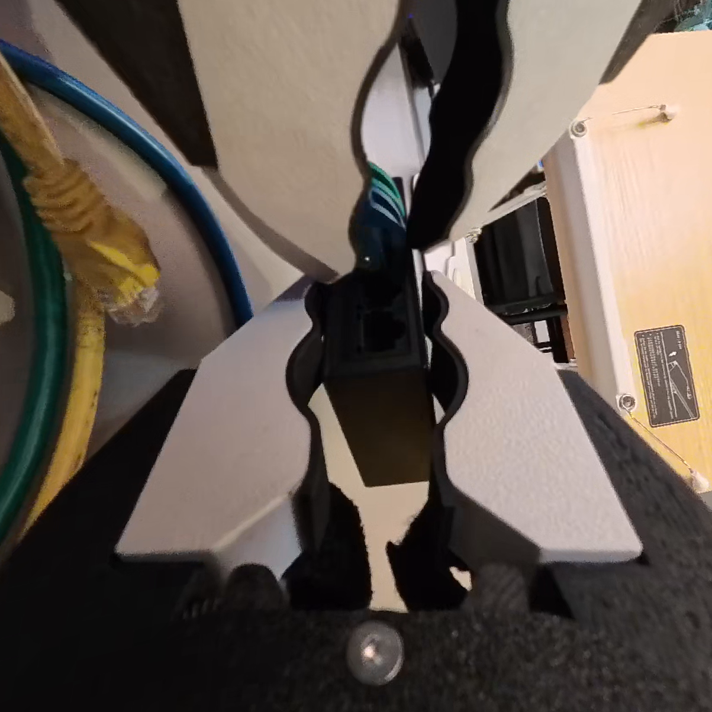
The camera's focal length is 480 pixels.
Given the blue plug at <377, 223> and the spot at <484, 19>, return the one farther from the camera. the blue plug at <377, 223>
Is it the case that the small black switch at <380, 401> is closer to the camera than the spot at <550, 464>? no
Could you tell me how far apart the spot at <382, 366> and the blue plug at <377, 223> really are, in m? around 0.038 metres
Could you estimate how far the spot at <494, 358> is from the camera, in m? around 0.096 metres
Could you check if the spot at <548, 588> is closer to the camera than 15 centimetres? yes
